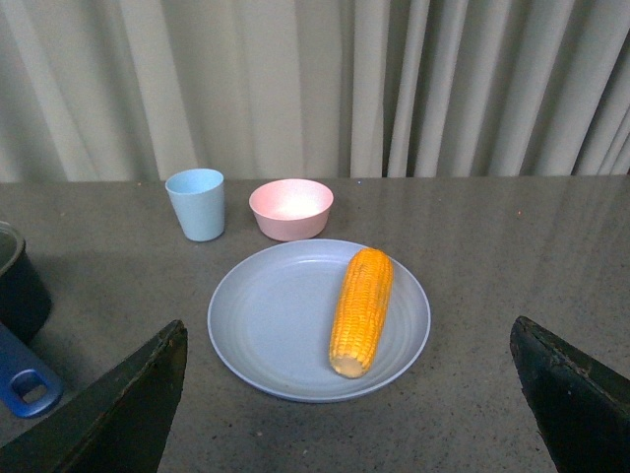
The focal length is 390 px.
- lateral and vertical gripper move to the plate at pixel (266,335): 6 centimeters to the left, then 21 centimeters down.
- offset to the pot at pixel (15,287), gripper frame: 30 centimeters to the left, then 16 centimeters down, then 23 centimeters forward.
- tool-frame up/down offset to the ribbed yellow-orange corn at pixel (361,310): 17 centimeters down.
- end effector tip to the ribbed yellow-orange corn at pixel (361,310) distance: 27 centimeters.
